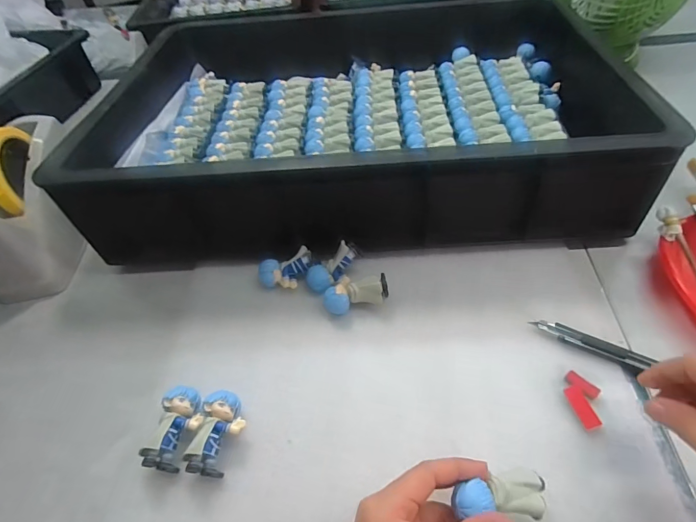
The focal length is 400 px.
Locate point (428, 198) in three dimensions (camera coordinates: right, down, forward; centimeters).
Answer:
(7.8, -5.9, 37.7)

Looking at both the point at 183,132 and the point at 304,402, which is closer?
the point at 304,402

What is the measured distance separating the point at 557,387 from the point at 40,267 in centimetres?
52.2

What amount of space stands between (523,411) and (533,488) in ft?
0.239

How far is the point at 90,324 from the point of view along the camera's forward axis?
1.387ft

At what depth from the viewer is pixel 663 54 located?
62.0 cm

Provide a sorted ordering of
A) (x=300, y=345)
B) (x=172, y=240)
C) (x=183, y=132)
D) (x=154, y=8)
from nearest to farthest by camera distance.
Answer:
(x=300, y=345) < (x=172, y=240) < (x=183, y=132) < (x=154, y=8)

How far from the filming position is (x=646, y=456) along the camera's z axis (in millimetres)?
275

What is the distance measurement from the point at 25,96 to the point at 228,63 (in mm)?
302

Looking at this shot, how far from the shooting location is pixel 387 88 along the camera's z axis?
576 mm

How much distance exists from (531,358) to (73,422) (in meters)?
0.398

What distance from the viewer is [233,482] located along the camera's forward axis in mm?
304

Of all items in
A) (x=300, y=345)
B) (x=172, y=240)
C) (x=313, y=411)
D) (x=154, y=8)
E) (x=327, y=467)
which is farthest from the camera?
(x=154, y=8)

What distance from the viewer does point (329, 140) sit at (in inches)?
20.15

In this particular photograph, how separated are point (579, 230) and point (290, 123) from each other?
378 millimetres

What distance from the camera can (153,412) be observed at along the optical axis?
352 millimetres

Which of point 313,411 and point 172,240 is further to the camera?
point 172,240

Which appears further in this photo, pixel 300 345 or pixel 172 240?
pixel 172 240

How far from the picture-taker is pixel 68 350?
1.331 ft

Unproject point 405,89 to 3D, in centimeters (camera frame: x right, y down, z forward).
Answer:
(8.4, -24.6, 57.8)

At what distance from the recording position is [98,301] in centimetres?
44.2

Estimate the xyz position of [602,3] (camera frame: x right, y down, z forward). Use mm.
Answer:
(430, -433, 660)

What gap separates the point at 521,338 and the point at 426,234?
0.451 feet
